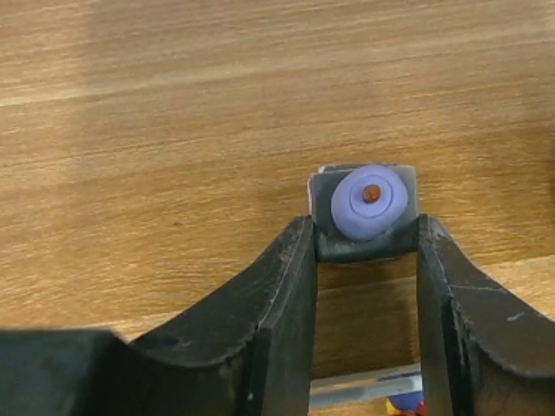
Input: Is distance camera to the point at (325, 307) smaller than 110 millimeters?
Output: No
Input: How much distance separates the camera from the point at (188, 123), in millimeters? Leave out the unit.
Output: 184
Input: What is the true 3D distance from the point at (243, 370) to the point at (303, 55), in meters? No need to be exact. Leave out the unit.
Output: 0.14
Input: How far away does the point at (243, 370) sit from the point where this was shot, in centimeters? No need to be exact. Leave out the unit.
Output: 7
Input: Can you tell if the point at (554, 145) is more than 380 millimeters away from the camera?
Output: No
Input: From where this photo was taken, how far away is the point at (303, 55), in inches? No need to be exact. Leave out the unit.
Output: 8
